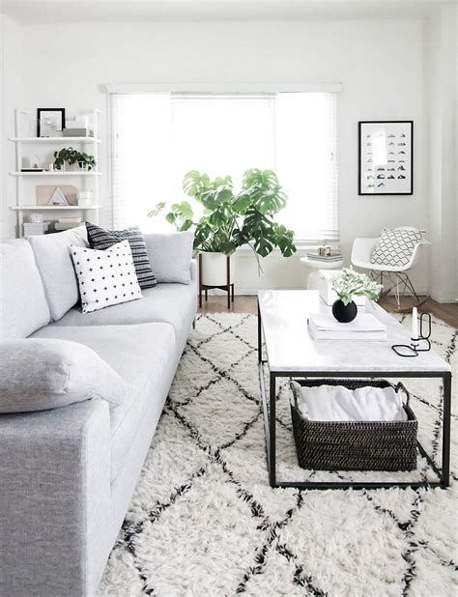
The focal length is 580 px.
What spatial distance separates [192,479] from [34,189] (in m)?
4.77

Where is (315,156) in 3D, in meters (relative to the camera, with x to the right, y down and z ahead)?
(0.91, -1.49, 6.12)

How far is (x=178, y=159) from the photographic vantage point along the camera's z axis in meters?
6.12

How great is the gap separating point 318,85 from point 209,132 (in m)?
1.21

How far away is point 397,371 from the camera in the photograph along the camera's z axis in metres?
2.01

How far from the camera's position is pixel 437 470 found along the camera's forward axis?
6.99 ft

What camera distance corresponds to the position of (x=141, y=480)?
6.85 ft

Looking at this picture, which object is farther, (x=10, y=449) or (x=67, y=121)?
(x=67, y=121)

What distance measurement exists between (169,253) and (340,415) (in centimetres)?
204

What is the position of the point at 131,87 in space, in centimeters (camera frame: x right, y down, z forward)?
(-99, -216, 598)

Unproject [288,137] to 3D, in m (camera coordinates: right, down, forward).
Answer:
(0.62, -1.68, 6.10)

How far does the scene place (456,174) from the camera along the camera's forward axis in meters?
5.65

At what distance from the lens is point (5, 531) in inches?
50.6

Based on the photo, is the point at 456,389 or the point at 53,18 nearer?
the point at 456,389

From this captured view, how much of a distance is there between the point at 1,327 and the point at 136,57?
14.9 feet

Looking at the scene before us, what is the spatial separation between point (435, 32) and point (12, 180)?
4.41 metres

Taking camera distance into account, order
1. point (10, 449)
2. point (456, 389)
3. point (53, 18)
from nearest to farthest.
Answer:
point (10, 449) → point (456, 389) → point (53, 18)

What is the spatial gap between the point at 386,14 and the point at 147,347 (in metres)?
4.92

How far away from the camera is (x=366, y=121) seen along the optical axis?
6051 millimetres

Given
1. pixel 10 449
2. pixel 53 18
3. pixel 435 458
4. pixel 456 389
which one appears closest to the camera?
pixel 10 449

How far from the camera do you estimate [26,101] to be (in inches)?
238

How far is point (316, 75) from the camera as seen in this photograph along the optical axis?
599cm

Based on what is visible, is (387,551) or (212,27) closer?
(387,551)
